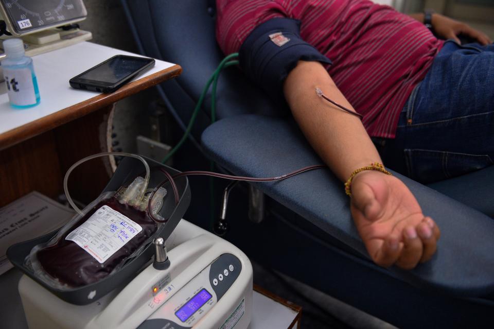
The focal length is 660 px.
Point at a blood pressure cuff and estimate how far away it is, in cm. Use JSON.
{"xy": [276, 54], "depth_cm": 111.8}
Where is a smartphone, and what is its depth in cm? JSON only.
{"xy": [112, 73], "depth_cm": 99.9}
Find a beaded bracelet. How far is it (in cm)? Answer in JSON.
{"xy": [363, 169], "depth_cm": 94.7}
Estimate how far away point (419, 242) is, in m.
0.83
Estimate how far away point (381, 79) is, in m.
1.20
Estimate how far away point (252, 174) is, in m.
0.99
